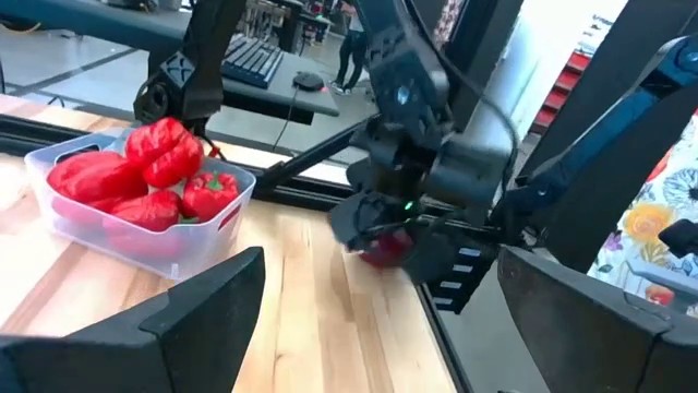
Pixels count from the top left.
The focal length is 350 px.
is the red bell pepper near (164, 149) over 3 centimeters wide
Yes.
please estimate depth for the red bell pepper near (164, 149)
About 37.9 centimeters.
